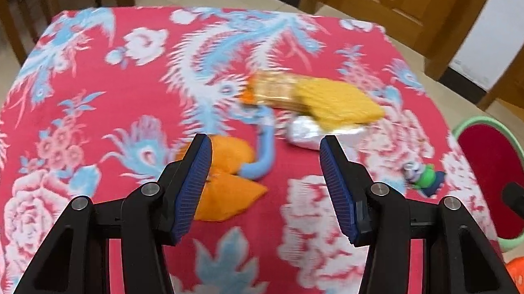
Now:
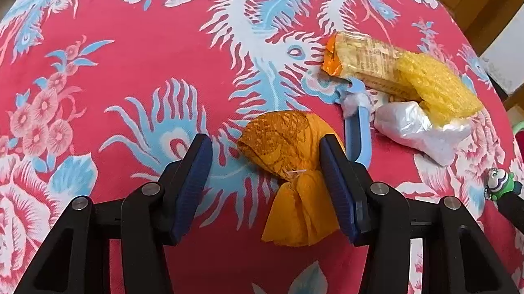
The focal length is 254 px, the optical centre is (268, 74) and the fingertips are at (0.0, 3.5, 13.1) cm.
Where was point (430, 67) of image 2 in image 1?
[323, 88]
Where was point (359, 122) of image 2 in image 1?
[264, 136]
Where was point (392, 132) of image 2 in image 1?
[289, 140]
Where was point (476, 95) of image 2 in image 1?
[400, 102]
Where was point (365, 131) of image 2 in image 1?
[268, 142]
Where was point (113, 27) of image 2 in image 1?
[102, 82]
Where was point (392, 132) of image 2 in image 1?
[289, 139]
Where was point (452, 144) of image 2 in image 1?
[352, 145]
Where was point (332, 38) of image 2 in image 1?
[254, 76]
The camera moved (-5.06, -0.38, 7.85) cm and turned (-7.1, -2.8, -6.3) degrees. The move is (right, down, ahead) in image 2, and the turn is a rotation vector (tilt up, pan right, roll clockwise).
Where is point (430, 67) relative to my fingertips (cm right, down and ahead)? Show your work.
In image 1: (323, 88)
Lens distortion: too large to triangulate
Depth by eye ~ 15.2 cm
Right of the camera ~ 11.4 cm
Down from the camera ~ -0.5 cm
Offset = (right, down, depth) - fingertips = (11.4, -0.5, 15.2) - (0.0, 3.5, 13.1) = (11.4, -4.0, 2.1) cm
Between the fingers? no
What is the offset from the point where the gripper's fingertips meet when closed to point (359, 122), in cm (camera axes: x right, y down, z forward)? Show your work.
In image 1: (264, 136)
Lens distortion: too large to triangulate
Depth by eye ~ 14.0 cm
Right of the camera ~ 5.4 cm
Down from the camera ~ 2.8 cm
Offset = (right, down, depth) - fingertips = (5.4, 2.8, 14.0) - (0.0, 3.5, 13.1) = (5.4, -0.7, 0.9) cm
Between the fingers? no
